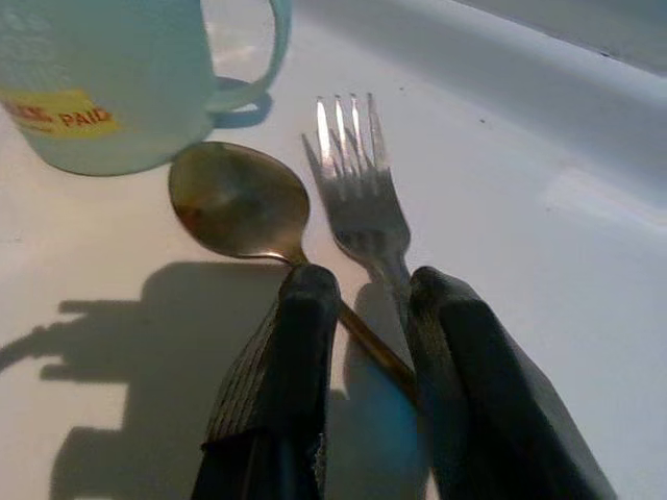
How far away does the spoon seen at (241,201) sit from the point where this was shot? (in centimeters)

It's 14.8cm away.

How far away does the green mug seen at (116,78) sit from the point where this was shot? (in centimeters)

It's 12.7cm away.

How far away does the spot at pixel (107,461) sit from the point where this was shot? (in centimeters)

It's 10.7cm away.

